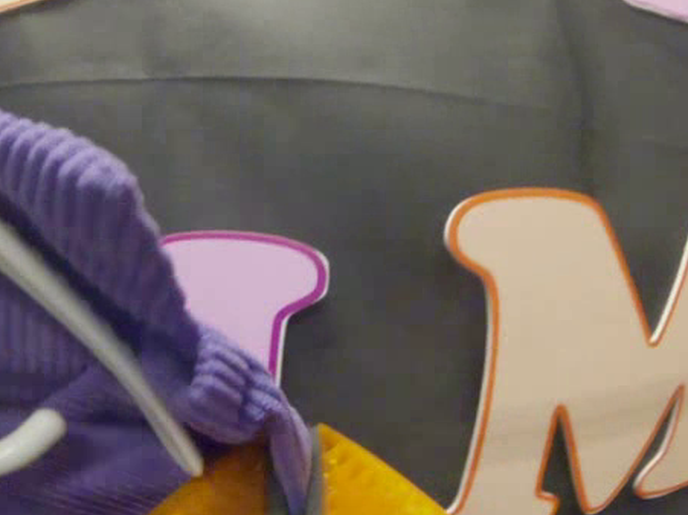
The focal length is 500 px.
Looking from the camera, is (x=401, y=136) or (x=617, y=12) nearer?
(x=401, y=136)

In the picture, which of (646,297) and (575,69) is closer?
(646,297)

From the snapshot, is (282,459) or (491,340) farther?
(491,340)

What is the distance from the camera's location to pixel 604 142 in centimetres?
33.9

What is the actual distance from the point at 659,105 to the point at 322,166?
1.059ft

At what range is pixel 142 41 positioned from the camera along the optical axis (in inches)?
13.04

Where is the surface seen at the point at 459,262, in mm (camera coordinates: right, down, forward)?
(74, 4, 304)

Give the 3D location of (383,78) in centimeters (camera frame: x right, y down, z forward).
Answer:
(3.1, -14.7, 33.3)

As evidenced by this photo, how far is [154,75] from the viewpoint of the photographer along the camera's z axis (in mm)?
324

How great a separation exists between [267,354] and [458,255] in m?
0.13

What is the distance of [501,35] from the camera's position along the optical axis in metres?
0.36

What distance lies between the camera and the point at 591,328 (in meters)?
0.29

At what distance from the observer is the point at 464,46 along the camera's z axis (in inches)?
13.72

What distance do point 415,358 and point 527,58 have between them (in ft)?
0.92

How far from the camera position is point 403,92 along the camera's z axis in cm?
33.0

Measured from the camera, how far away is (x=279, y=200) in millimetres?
307

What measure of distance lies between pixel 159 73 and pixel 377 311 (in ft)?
0.83

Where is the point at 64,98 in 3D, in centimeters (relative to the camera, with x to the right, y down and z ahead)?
(-21.6, -14.0, 31.7)

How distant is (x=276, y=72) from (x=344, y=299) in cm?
19.0

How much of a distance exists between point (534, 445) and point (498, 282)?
127 millimetres

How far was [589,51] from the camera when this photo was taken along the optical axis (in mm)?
368

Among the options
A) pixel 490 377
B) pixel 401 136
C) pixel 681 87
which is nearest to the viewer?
pixel 490 377

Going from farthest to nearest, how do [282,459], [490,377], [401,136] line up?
[401,136], [490,377], [282,459]
